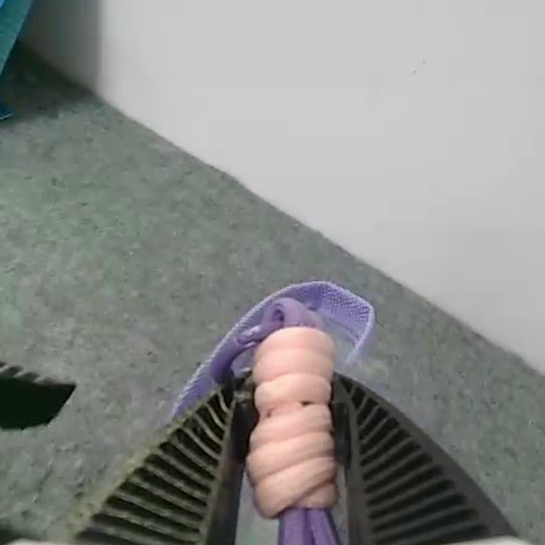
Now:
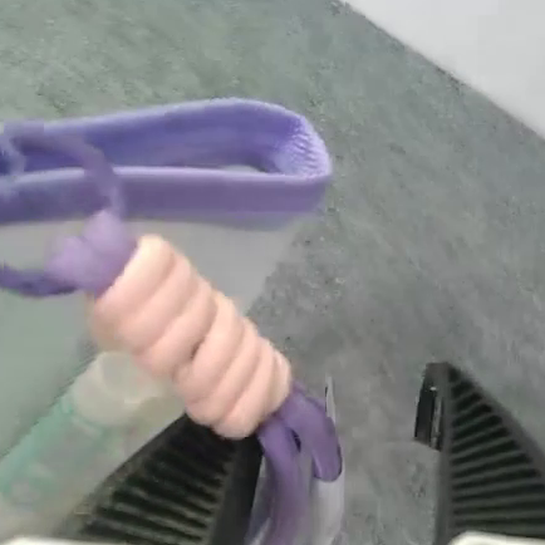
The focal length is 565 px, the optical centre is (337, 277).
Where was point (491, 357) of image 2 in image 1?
hidden
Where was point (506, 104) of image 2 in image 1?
[441, 302]
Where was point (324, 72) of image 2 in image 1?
[285, 276]
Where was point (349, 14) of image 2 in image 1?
[306, 231]
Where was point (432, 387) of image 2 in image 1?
on the gripper
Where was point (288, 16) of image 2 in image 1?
[254, 233]
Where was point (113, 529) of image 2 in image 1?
on the gripper
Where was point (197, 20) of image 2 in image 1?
[178, 236]
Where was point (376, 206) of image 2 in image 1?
hidden
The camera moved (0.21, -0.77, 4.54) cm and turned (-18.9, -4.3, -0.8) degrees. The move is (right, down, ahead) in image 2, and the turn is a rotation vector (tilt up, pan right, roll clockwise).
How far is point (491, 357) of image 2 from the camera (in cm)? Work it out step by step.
In image 1: hidden, so can't triangulate
Estimated depth ≈ 36.1 cm
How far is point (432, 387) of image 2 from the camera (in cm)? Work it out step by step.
In image 1: it moves with the camera, so can't triangulate
Estimated depth ≈ 11.8 cm
